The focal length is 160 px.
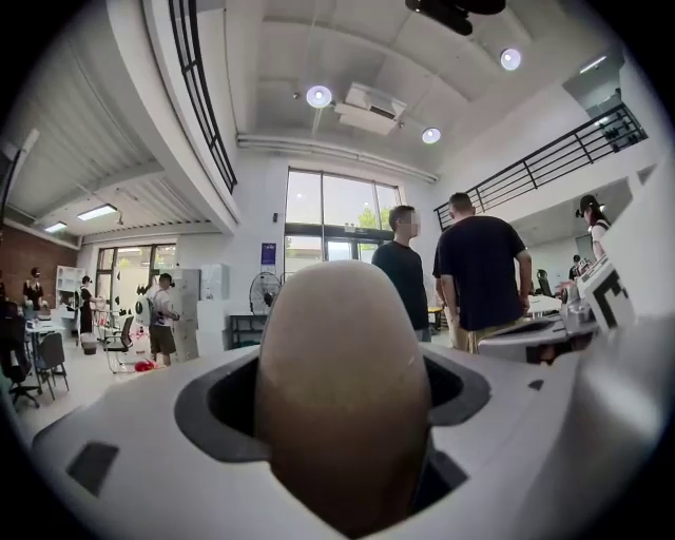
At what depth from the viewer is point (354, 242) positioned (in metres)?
4.165

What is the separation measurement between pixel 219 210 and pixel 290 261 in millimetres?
1711

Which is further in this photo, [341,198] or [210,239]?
[341,198]

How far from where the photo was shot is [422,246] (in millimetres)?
4457

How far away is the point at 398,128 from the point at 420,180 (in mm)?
2109

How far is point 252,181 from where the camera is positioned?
3.173m

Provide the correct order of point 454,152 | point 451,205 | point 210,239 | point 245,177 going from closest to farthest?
1. point 451,205
2. point 210,239
3. point 245,177
4. point 454,152

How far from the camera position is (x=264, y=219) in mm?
3141

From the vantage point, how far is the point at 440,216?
16.156 feet

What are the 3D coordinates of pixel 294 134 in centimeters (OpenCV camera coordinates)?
(-115.8, -365.7, 343.2)

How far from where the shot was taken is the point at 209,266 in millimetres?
2419

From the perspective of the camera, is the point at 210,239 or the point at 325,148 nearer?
the point at 210,239

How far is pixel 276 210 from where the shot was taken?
10.746 ft

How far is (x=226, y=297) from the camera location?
254.9 cm

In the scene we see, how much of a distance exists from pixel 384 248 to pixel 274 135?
4.430 meters

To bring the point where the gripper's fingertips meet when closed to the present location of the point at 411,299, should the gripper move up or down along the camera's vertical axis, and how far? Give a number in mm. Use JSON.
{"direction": "down", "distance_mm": 134}

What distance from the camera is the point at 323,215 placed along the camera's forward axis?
3.886 metres

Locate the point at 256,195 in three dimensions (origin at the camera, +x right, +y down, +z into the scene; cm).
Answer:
(-182.0, -168.6, 316.3)

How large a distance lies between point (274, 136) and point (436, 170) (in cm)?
548.1

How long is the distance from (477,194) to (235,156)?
6.480 metres

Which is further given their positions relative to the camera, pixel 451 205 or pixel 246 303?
pixel 246 303

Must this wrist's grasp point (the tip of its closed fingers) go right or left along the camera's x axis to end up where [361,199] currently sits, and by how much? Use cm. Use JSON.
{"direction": "right", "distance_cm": 67.4}

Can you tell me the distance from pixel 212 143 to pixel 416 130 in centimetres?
536.5

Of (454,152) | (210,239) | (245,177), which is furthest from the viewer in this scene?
(454,152)

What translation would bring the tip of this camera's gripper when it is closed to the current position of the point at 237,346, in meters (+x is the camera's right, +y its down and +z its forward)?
(-1.810, 1.314, 2.330)

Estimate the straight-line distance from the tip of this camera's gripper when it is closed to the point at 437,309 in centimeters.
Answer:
444.8

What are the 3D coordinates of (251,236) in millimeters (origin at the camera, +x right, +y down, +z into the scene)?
(-1766, -694, 2994)
